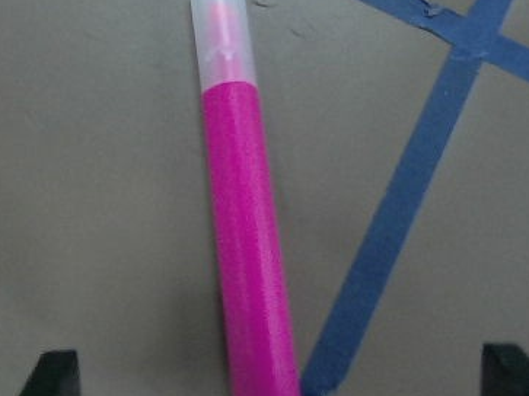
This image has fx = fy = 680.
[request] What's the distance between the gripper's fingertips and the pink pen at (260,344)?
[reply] 7 millimetres
